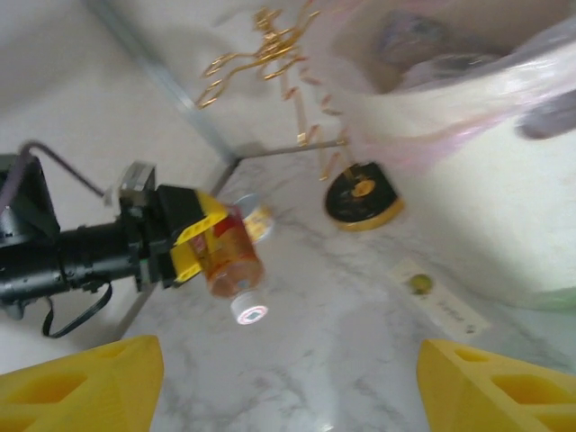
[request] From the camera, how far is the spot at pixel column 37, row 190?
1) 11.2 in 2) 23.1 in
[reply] 1
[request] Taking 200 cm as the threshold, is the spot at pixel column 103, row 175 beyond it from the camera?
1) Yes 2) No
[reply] 2
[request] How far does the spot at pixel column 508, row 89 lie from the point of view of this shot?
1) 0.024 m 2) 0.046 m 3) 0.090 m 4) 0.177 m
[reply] 4
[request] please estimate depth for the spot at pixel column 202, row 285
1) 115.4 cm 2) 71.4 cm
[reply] 2
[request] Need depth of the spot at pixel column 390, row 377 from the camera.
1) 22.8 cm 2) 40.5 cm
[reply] 2
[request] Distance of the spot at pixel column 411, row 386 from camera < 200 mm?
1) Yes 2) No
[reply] 2
